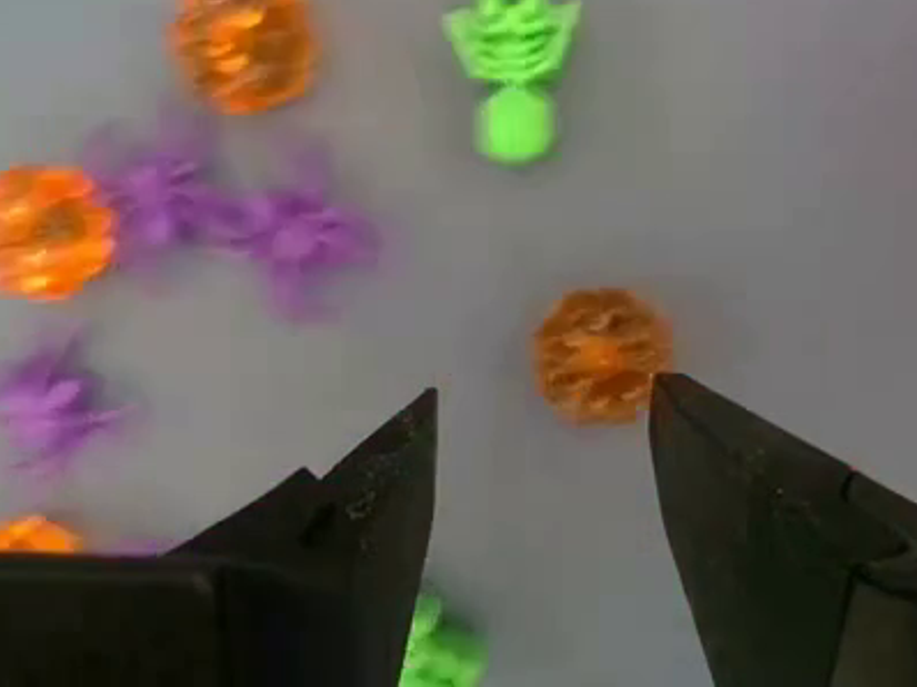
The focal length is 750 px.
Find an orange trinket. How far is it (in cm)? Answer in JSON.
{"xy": [600, 351], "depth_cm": 12.5}
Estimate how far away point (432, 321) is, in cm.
13.5
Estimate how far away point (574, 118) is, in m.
0.13
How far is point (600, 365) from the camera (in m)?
0.12
